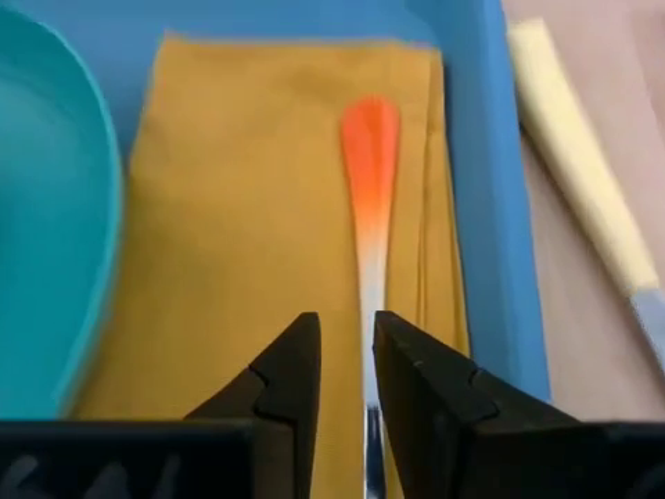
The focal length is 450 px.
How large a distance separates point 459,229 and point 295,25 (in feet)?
0.400

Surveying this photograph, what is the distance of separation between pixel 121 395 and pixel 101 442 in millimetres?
111

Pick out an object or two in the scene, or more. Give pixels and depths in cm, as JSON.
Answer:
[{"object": "orange-handled utensil", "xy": [369, 165], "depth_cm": 15.7}, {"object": "yellow-handled knife", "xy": [583, 180], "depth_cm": 15.7}, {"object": "folded yellow napkin", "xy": [258, 194], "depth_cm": 15.7}, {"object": "metal stem", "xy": [371, 300], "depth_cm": 13.7}]

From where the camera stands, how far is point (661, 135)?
173 millimetres

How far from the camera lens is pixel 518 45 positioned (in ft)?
0.580

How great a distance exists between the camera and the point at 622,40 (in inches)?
7.59

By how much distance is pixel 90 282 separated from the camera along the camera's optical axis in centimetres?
13.8

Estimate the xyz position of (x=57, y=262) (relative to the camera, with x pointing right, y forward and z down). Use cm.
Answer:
(-9.3, 14.4, 0.4)

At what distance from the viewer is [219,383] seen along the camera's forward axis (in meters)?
0.131

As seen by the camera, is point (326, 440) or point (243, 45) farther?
point (243, 45)

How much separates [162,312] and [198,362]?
21 millimetres

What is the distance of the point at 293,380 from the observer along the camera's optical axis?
0.227ft

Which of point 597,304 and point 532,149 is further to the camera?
point 532,149

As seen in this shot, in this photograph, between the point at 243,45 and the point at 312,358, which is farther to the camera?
the point at 243,45

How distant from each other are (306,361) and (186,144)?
4.60 inches

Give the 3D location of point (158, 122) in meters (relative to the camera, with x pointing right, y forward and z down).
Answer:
(-0.067, 0.167, -0.049)

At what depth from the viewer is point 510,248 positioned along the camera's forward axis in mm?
134

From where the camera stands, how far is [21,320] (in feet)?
0.449
